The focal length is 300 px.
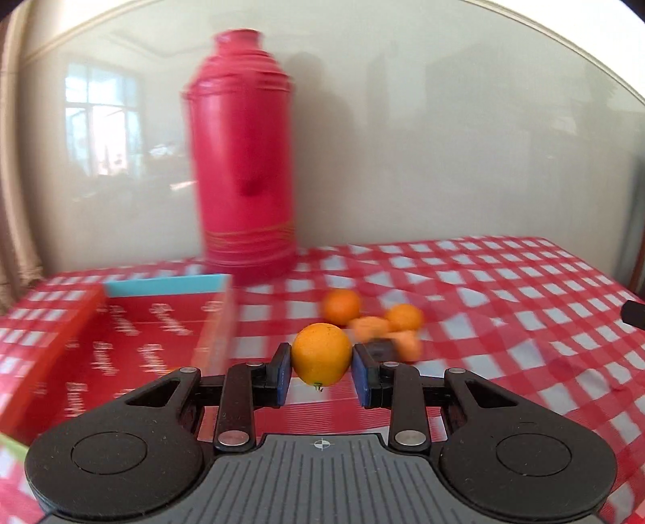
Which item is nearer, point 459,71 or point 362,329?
point 362,329

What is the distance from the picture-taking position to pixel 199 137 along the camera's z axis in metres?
0.330

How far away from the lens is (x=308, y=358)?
0.128m

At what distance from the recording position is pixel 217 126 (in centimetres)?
31.4

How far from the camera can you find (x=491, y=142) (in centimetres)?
50.3

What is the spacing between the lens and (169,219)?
0.503 metres

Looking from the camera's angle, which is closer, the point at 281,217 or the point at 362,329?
the point at 362,329

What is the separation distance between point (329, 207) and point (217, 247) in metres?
0.226

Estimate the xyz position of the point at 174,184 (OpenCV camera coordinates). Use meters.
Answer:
(-0.266, -0.170, 0.479)

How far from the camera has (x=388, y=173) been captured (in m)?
0.517

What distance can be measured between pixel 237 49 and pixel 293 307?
345mm

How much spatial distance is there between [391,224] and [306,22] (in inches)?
16.30

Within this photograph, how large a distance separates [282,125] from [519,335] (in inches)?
14.89

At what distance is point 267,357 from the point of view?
0.277m

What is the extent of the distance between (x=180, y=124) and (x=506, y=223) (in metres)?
0.692

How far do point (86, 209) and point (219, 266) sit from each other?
37.2 cm

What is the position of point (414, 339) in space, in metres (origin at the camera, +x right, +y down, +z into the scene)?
(0.081, 0.054, 0.253)

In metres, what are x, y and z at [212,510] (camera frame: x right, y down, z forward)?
(-0.019, 0.040, 0.038)

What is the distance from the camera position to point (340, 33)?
39.7 cm

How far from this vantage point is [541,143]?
0.506 meters

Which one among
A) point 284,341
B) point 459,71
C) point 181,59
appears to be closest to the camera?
point 284,341

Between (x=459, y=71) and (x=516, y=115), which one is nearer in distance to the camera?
(x=459, y=71)

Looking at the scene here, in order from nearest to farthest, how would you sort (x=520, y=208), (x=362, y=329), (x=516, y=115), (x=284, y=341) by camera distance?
(x=362, y=329) → (x=284, y=341) → (x=516, y=115) → (x=520, y=208)
